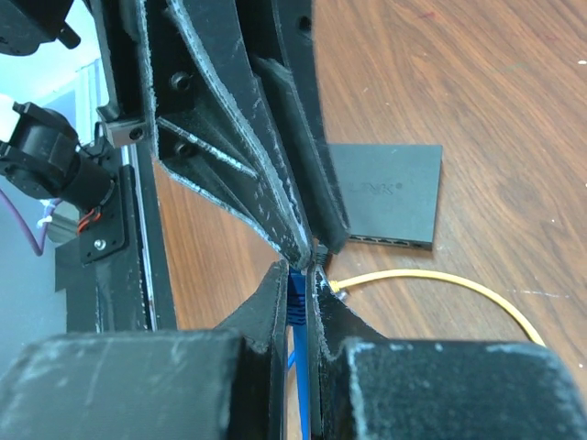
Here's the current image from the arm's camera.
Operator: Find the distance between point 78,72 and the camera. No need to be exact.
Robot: 0.64 m
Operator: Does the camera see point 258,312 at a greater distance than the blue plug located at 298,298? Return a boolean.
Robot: false
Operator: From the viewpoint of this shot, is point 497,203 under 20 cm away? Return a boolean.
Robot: false
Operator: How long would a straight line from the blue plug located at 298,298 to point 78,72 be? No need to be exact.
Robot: 0.72 m
